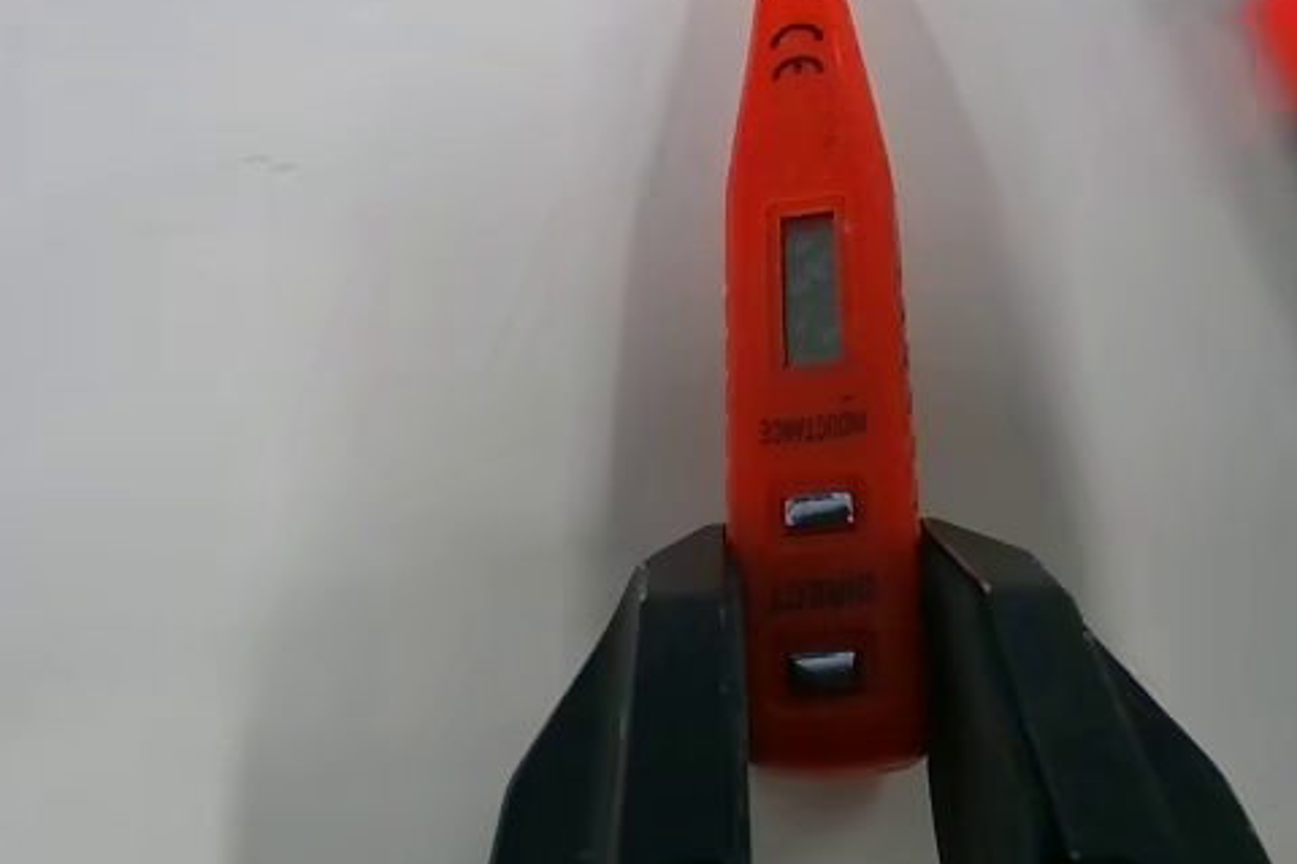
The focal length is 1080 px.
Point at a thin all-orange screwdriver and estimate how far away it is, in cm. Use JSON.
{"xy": [810, 312], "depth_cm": 9.3}
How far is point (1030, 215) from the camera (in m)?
0.116
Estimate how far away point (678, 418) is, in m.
0.112
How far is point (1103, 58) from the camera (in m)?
0.120
